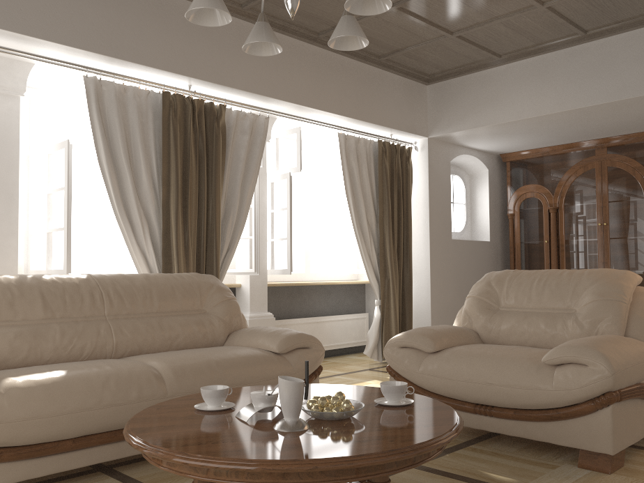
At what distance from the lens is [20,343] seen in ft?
9.54

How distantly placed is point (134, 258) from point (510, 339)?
8.37 ft

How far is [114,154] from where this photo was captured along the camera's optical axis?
4.25m

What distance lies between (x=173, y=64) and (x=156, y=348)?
2.06 meters

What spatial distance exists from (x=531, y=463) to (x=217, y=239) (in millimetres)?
2713

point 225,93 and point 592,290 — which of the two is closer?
point 592,290

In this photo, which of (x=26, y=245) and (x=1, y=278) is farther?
(x=26, y=245)

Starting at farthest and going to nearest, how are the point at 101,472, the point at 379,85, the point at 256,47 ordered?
the point at 379,85 > the point at 101,472 > the point at 256,47

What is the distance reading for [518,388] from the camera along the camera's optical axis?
2940 millimetres

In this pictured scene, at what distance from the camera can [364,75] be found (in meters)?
5.80

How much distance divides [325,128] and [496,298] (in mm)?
2905

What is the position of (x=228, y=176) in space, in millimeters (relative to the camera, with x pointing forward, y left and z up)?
(4914, 743, 514)

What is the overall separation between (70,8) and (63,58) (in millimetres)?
339

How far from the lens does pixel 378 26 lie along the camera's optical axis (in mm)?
5054

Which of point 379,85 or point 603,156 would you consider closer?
point 379,85

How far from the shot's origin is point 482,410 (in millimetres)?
3104

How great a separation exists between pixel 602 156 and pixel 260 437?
591cm

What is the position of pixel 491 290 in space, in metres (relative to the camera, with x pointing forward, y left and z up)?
(3.79, -1.04, -0.30)

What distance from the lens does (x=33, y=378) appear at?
99.9 inches

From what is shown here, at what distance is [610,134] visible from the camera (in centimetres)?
638

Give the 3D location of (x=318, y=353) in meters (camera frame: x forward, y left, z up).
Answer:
(3.54, 0.02, -0.64)

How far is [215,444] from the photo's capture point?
1795 millimetres

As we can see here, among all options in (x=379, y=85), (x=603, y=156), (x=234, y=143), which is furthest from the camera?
(x=603, y=156)
